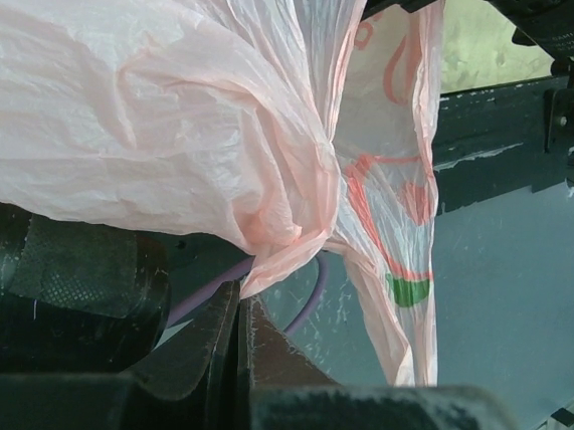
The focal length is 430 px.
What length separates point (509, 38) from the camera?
0.431 m

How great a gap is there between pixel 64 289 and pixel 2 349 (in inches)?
0.95

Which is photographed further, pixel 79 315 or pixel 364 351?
pixel 364 351

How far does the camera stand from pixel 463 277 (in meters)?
0.474

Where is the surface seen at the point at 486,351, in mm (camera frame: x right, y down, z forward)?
(242, 166, 535)

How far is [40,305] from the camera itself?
5.18 inches

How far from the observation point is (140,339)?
0.151 metres

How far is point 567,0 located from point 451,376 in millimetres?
432

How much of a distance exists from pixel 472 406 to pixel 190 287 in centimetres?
29.0

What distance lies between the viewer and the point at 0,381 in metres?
0.031

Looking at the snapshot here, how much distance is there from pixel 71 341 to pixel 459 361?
0.479m

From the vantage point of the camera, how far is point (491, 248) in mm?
488

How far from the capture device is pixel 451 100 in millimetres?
405

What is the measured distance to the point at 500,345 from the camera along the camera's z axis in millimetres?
549

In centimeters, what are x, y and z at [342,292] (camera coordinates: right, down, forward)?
(4.8, 6.9, 38.6)

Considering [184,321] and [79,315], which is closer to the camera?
[79,315]

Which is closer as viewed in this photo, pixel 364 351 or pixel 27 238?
pixel 27 238

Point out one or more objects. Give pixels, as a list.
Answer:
- plastic bag [133,104]
